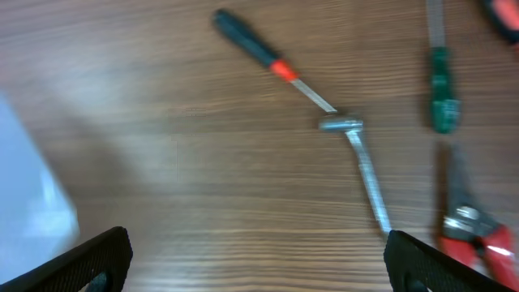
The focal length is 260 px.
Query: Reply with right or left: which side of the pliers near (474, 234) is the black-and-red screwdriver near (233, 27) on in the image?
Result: left
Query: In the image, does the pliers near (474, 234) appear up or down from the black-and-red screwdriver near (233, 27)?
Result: down
